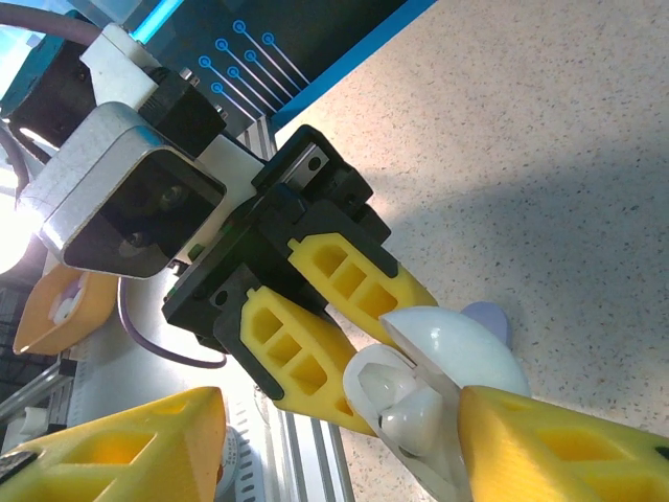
Tell me if point (143, 439) is beyond 10 cm from the camera.
=> no
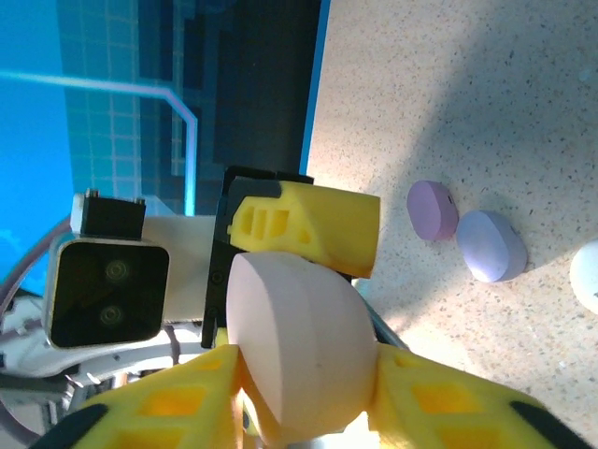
Tell me if point (91, 328) is beyond 20 cm from the camera.
=> no
